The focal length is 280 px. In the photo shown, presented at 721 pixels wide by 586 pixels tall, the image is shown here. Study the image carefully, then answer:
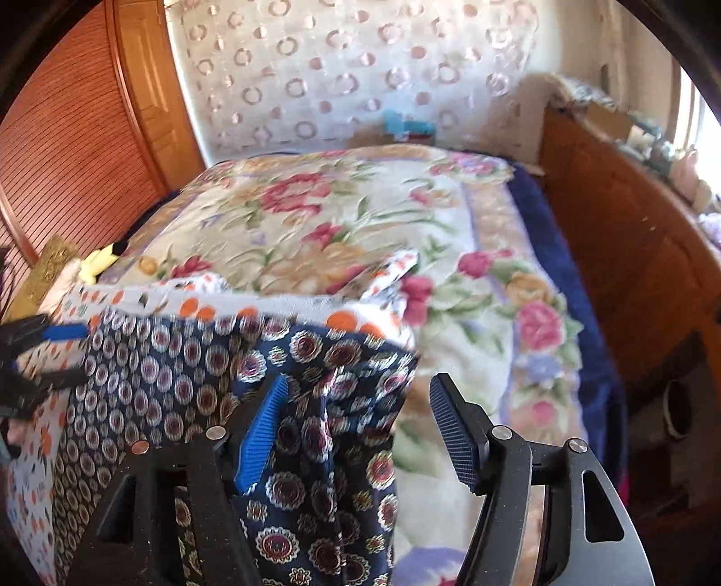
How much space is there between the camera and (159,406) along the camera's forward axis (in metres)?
0.170

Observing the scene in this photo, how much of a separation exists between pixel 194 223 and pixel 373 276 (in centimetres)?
64.7

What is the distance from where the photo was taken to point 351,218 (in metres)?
0.739

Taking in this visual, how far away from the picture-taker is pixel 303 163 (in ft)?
3.323

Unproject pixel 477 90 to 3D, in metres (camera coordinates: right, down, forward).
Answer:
(0.717, -1.300, 1.139)

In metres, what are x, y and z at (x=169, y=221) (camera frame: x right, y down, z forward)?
(-0.631, -0.321, 0.784)

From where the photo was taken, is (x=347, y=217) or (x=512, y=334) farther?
(x=347, y=217)

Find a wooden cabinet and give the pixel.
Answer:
[631,253]

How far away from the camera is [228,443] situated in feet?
0.248

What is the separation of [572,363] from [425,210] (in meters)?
0.549

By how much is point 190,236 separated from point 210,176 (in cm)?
44.3

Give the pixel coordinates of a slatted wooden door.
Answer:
(68, 149)

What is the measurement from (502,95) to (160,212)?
1851mm

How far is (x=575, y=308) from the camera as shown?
0.503m

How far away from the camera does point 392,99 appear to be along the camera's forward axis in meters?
1.321

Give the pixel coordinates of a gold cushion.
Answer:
(45,271)

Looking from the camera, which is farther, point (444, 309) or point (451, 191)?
point (451, 191)

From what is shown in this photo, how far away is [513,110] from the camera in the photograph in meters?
1.164

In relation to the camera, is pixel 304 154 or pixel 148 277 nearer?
pixel 148 277

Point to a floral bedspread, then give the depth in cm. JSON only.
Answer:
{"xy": [352, 226], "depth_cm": 72.0}

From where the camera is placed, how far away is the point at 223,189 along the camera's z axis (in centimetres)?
92.5
